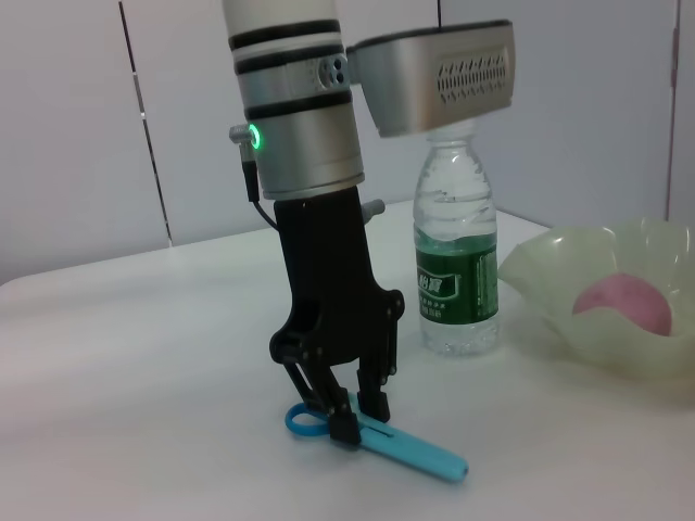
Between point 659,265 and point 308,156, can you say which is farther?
point 659,265

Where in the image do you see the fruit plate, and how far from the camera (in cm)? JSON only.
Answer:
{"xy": [533, 271], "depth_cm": 52.4}

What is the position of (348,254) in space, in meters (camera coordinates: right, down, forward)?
(-0.004, -0.004, 0.341)

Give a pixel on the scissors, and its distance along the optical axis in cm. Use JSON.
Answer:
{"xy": [418, 456], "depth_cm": 37.0}

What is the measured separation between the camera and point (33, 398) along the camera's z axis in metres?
0.491

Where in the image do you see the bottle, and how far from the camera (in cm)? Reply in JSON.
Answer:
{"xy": [456, 271], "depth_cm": 45.7}

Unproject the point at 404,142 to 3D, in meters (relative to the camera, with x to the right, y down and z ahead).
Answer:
(0.069, -0.167, 0.918)

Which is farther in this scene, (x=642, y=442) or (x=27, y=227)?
(x=27, y=227)

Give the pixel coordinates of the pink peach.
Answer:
(621,304)

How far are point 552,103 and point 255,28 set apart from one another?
48.0cm

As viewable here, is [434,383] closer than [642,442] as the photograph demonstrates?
No

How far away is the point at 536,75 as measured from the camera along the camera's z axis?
2.360 feet

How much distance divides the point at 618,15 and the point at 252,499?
0.512 m

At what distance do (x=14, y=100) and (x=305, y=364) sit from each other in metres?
0.583

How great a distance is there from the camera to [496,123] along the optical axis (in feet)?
2.672

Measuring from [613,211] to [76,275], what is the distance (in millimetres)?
589

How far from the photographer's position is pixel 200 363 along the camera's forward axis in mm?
519

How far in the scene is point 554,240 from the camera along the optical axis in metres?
0.548

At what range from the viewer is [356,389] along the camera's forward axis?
0.457 meters

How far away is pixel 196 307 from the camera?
63.1cm

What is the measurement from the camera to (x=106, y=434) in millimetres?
434
